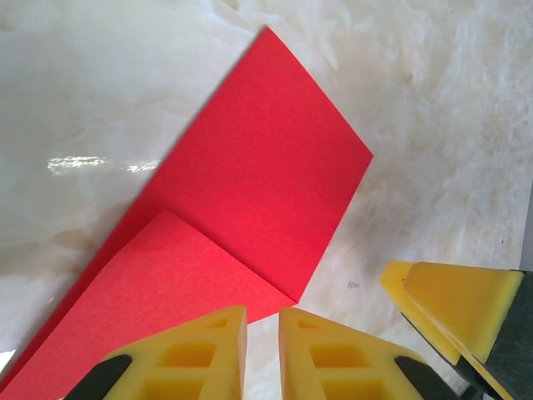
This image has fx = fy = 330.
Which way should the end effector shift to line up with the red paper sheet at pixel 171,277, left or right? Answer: left
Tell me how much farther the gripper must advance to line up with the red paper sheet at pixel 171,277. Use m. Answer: about 0.042 meters
